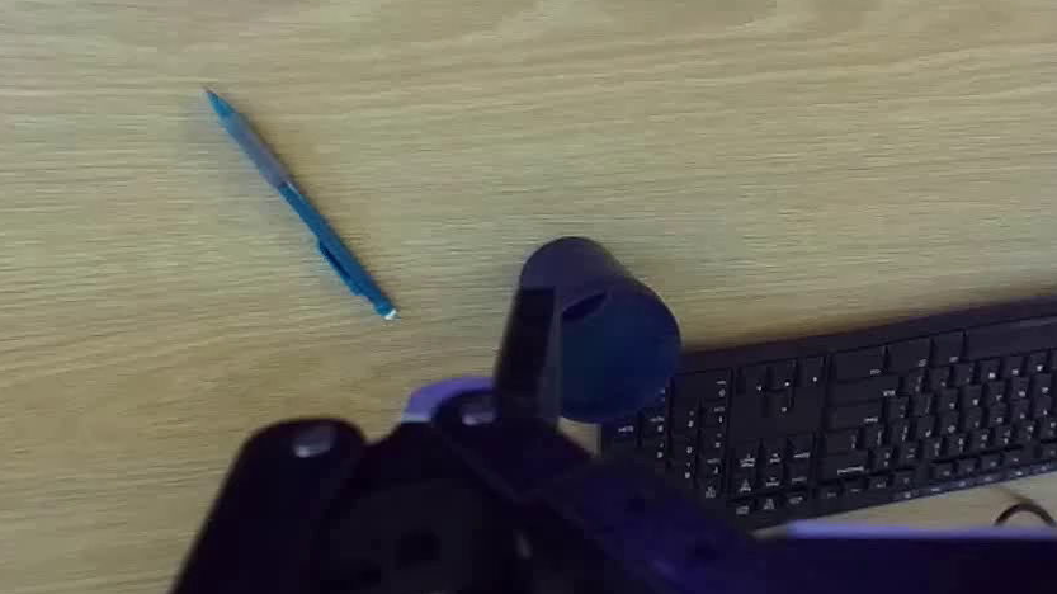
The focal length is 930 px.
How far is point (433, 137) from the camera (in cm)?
46.1
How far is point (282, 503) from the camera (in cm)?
9.6
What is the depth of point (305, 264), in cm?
46.8
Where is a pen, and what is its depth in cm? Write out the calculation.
Pixel: (253, 145)
Endpoints: (206, 89), (390, 320)
Size in pixels = sqrt((390 - 206)^2 + (320 - 89)^2) = 295 px
Actual size: about 14.5 cm
Depth = focal length * actual size / size in pixels = 930 * 14.5 / 295 = 45.7 cm
